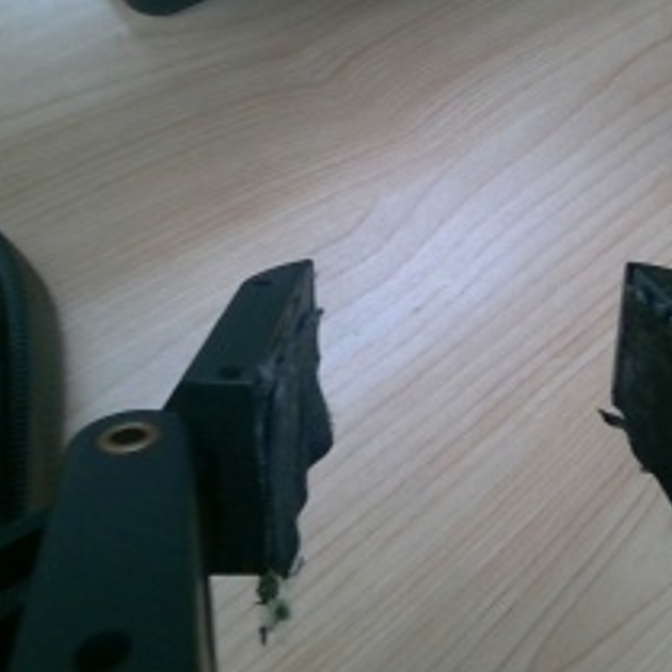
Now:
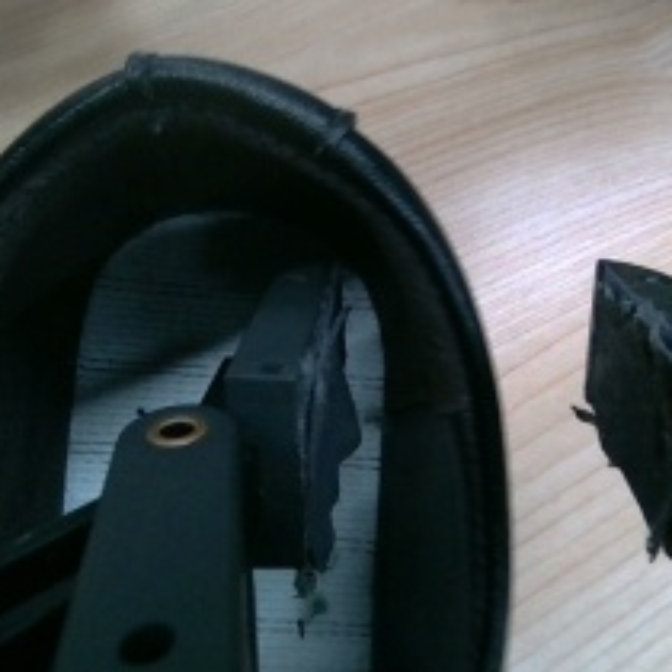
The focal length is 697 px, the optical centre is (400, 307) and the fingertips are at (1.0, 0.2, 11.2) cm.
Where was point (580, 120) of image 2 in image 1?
[235, 124]
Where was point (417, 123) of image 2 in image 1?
[78, 143]
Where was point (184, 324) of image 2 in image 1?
out of view
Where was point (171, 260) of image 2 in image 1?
out of view
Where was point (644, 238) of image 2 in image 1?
[299, 214]
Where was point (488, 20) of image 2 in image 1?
[145, 54]
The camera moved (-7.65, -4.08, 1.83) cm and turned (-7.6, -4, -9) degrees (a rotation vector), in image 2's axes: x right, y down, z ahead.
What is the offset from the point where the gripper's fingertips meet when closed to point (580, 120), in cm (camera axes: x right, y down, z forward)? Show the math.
Match in image 1: (235, 124)
Lens distortion: small
Without the rotation = (235, 124) rotated by (7.6, 4, 9) degrees = (318, 3)
Shift in x = 318 - 580 = -262 px
Pixels from centre = 318 - 400 = -82 px
Depth = (focal length × move right - pixels from centre × move ahead) / shift = (697 × (-7.65) - (-82) × 1.83) / (-262) = (-5332.05 - (-150.06)) / (-262) = -5181.99 / (-262) = 19.8 cm
Right of the camera = (x - centre x) × depth / focal length = (580 - 400) × 19.8 / 697 = 5.1 cm
Down from the camera = (y - centre y) × depth / focal length = (120 - 307) × 19.8 / 697 = -5.3 cm
From the fingertips = (right, down, depth) - fingertips = (5.1, -5.3, 19.8) - (1.0, 0.2, 11.2) = (4.1, -5.5, 8.6) cm
Is that point where the fingertips would close? no
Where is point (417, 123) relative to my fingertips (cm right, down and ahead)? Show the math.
Match in image 1: (78, 143)
Lens distortion: small
Without the rotation = (78, 143) rotated by (7.6, 4, 9) degrees = (159, 2)
Shift in x = 159 - 417 = -258 px
Pixels from centre = 159 - 400 = -241 px
Depth = (focal length × move right - pixels from centre × move ahead) / shift = (697 × (-7.65) - (-241) × 1.83) / (-258) = (-5332.05 - (-441.03)) / (-258) = -4891.02 / (-258) = 19.0 cm
Right of the camera = (x - centre x) × depth / focal length = (417 - 400) × 19.0 / 697 = 0.5 cm
Down from the camera = (y - centre y) × depth / focal length = (123 - 307) × 19.0 / 697 = -5.0 cm
From the fingertips = (right, down, depth) - fingertips = (0.5, -5.0, 19.0) - (1.0, 0.2, 11.2) = (-0.5, -5.2, 7.8) cm
Is that point where the fingertips would close? no
